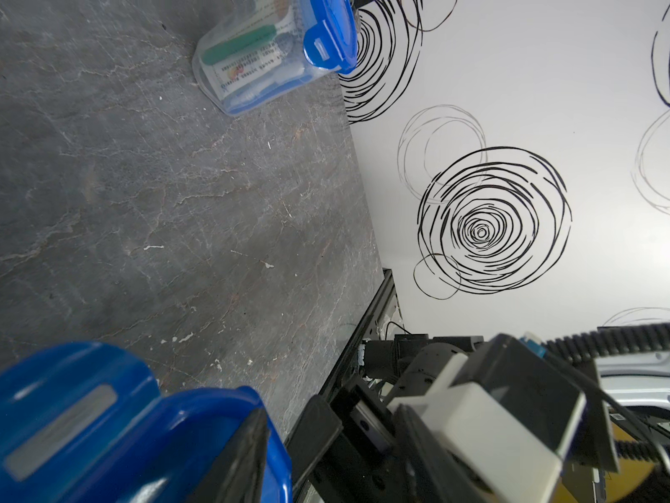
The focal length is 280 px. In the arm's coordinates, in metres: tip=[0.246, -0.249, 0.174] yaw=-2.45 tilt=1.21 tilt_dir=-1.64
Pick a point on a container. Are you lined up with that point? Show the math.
Container: at (278, 44)
Where the gripper would land if it went straight down: (89, 381)
Gap right in the picture ≈ 0.046 m
Gap up in the picture ≈ 0.249 m
Picture right, in the arm's axes = (cos(yaw), sin(yaw)) = (cos(-2.45), sin(-2.45)) = (-0.770, -0.638)
Picture up, in the arm's axes = (-sin(yaw), cos(yaw)) = (0.638, -0.770)
Move = gap right × picture right + gap up × picture up = 0.046 × (-0.770, -0.638) + 0.249 × (0.638, -0.770) = (0.123, -0.221) m
Target = tip + move = (0.246, -0.249) + (0.123, -0.221) = (0.369, -0.470) m
Distance to move = √(0.123² + (-0.221)²) = 0.253 m
Lined up (within 0.02 m)? 0.253 ≥ 0.02, so no
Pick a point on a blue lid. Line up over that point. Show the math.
Blue lid: at (331, 39)
Where the gripper would land if it went straight down: (89, 381)
Gap right in the picture ≈ 0.055 m
Gap up in the picture ≈ 0.236 m
Picture right, in the arm's axes = (cos(yaw), sin(yaw)) = (cos(-2.45), sin(-2.45)) = (-0.770, -0.638)
Picture up, in the arm's axes = (-sin(yaw), cos(yaw)) = (0.638, -0.770)
Move = gap right × picture right + gap up × picture up = 0.055 × (-0.770, -0.638) + 0.236 × (0.638, -0.770) = (0.108, -0.217) m
Target = tip + move = (0.246, -0.249) + (0.108, -0.217) = (0.354, -0.466) m
Distance to move = √(0.108² + (-0.217)²) = 0.242 m
Lined up before moving (within 0.02 m)? 0.242 ≥ 0.02, so no
